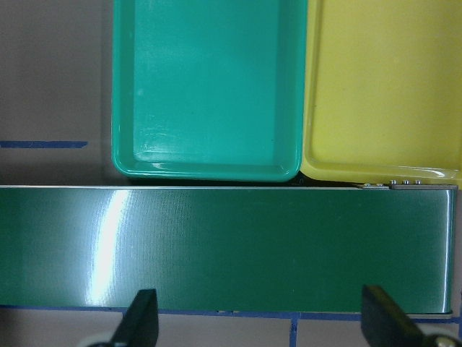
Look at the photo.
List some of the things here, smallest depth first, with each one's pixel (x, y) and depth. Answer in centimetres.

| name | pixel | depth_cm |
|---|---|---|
| yellow plastic tray | [383, 92] | 45.3 |
| teal plastic tray | [202, 89] | 45.9 |

